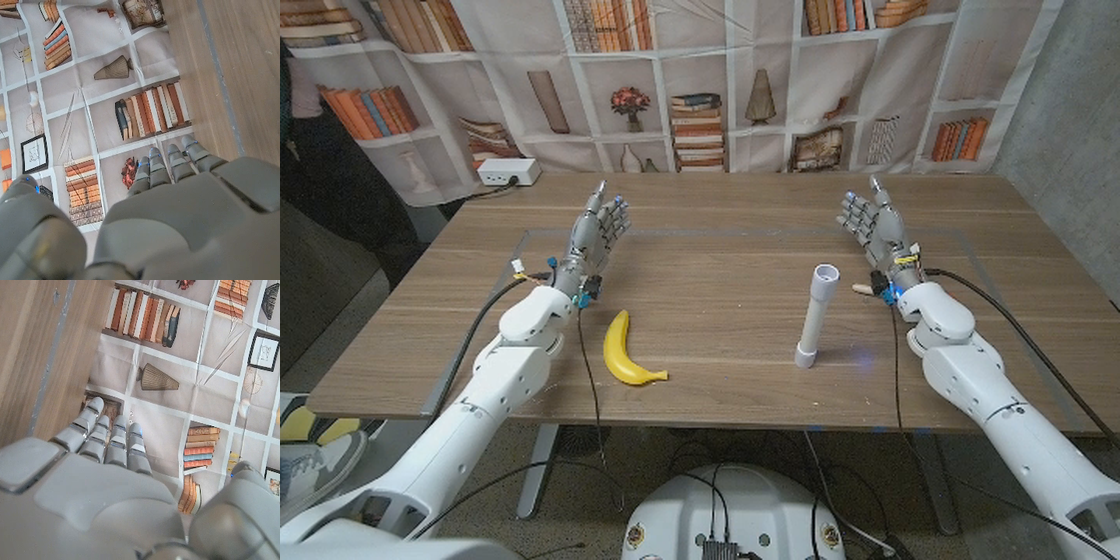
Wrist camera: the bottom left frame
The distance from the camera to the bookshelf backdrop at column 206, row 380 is 0.571 metres.
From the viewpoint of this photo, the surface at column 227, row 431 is 0.582 metres away.
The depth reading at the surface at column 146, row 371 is 0.541 metres.
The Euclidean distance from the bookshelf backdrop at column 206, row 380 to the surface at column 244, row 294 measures 0.290 metres.
